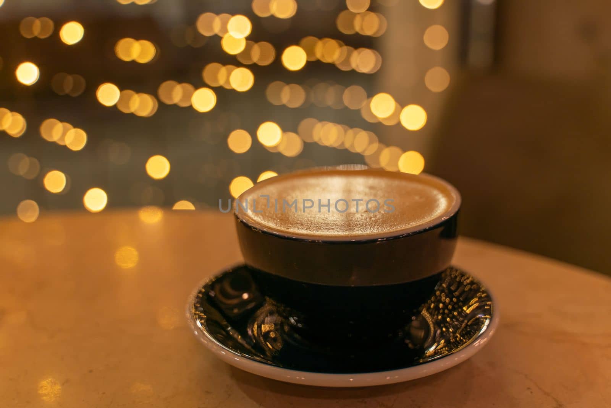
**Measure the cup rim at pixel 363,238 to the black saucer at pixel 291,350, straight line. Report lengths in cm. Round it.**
The distance is about 7 cm.

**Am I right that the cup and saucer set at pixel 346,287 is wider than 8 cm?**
Yep.

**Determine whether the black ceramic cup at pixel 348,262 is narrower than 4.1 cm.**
Nope.

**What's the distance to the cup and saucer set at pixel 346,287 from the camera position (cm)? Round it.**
The depth is 42 cm.

